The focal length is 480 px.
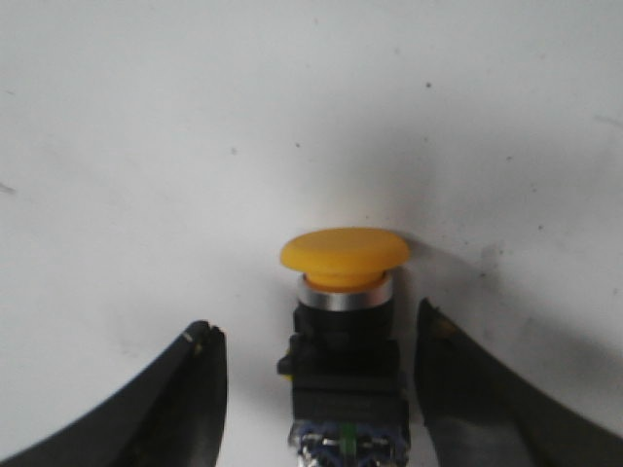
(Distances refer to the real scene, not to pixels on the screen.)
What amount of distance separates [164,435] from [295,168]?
97 mm

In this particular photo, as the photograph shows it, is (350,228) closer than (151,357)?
Yes

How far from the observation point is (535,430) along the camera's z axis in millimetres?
68

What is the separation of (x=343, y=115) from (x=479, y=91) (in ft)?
0.135

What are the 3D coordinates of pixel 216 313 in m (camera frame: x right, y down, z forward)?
(-0.032, 0.032, 0.169)

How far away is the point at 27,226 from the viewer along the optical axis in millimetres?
175

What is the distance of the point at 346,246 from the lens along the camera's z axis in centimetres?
13.2

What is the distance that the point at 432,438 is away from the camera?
0.104 m

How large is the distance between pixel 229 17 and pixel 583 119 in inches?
4.37

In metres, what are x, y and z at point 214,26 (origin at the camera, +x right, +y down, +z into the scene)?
(-0.030, -0.062, 0.153)

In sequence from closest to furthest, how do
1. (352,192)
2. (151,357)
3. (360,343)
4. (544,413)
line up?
(544,413)
(360,343)
(352,192)
(151,357)

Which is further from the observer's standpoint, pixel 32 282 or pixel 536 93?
pixel 32 282

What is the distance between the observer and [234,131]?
15.8 centimetres

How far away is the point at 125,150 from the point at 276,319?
0.078 m

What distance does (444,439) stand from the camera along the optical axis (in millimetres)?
96

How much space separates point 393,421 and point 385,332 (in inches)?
0.92

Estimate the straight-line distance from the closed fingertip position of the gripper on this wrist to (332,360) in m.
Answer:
0.020

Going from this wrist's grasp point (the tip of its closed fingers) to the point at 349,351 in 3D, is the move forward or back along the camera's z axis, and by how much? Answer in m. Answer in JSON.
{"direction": "forward", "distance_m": 0.018}

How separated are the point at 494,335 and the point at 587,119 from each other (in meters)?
0.071

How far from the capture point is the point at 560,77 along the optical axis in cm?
14.0

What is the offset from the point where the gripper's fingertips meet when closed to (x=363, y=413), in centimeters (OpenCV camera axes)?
(1.2, 2.0, 1.4)

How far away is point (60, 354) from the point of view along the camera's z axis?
181 mm

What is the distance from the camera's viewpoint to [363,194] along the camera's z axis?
155 mm

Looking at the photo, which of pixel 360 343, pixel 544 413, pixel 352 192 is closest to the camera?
pixel 544 413

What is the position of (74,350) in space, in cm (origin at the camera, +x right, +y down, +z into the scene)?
(-8.7, 4.8, 18.0)

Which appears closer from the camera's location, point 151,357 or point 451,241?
point 451,241

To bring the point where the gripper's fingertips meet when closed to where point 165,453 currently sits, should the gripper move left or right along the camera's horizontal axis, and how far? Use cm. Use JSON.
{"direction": "left", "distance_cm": 2.6}
